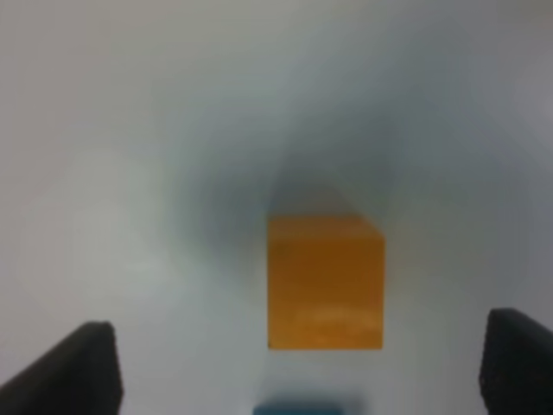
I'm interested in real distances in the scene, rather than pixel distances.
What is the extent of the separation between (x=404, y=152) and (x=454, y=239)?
0.143 feet

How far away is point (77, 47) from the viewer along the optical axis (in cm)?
20.3

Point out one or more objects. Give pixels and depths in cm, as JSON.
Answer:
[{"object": "orange cube", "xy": [326, 282], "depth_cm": 18.2}]

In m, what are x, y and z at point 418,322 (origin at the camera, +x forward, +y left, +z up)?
(0.231, -0.061, -0.050)

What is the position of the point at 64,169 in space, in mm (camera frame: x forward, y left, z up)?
(211, 85, 16)

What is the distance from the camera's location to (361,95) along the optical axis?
0.213m

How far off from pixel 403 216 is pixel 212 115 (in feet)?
0.294

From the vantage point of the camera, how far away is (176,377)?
0.752 feet

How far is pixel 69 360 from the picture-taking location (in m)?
0.096

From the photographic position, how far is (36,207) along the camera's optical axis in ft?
0.700

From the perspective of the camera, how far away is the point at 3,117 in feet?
0.677

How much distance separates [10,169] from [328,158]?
0.416 ft

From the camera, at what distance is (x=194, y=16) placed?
8.02 inches

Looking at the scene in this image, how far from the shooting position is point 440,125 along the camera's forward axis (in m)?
0.217

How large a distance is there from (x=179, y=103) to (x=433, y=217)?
0.115m
